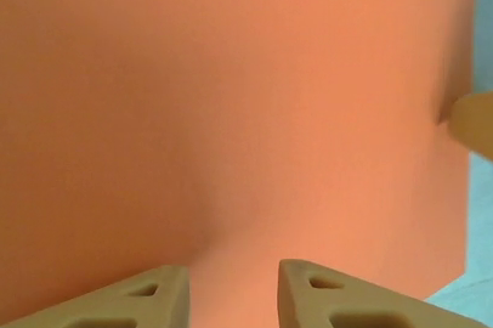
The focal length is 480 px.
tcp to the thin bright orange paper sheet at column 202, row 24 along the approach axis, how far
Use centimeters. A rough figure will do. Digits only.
5
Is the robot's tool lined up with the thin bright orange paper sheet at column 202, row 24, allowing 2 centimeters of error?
Nope
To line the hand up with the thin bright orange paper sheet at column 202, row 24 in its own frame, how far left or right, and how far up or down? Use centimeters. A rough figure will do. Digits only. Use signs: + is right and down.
(-1, -4)
